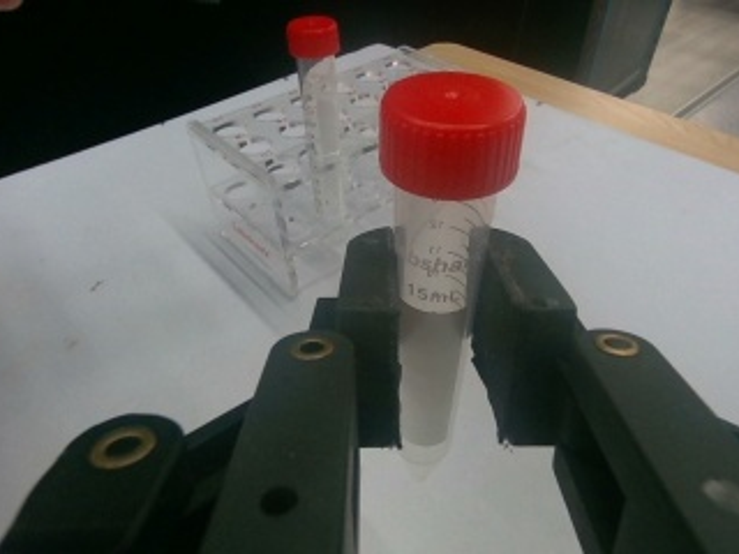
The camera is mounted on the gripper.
What distance separates the surface at 132,349 from the camera? Give it in centimetres.
The camera is 25.3 centimetres from the surface at 132,349.
Looking at this photo, what's the depth of the surface at 728,285? Give it in centimetres.
26.5 centimetres from the camera.
If I'm looking through this camera, how far away is the surface at 266,95? Give it in centimetres.
That's 45.5 centimetres.
Find the difference in distance from the camera, the surface at 162,158 versus the surface at 550,227. Give it in centimetres.
The surface at 162,158 is farther by 7.4 centimetres.
If I'm looking through this camera, how far away is the surface at 703,47? Give it in centimetres.
It's about 228.5 centimetres away.
From the camera, how far is the surface at 128,188? Give it in centimetres.
Around 35.3 centimetres.
